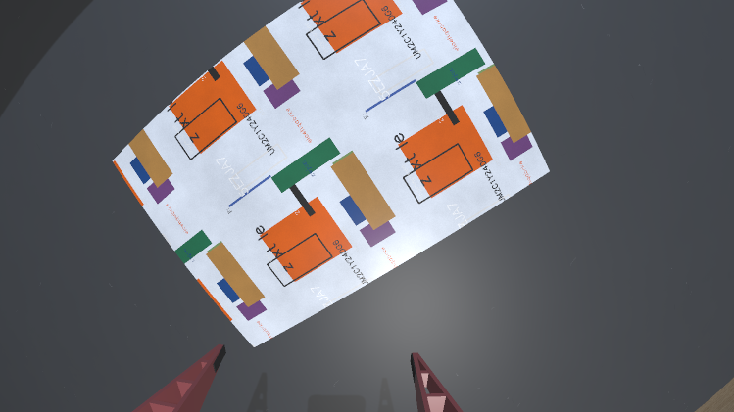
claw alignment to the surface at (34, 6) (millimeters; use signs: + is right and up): -294, +266
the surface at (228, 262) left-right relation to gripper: left
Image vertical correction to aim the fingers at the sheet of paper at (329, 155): up
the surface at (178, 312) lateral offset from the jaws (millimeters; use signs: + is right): -144
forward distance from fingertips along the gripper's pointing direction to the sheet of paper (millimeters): 110
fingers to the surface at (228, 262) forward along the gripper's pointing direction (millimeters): 110
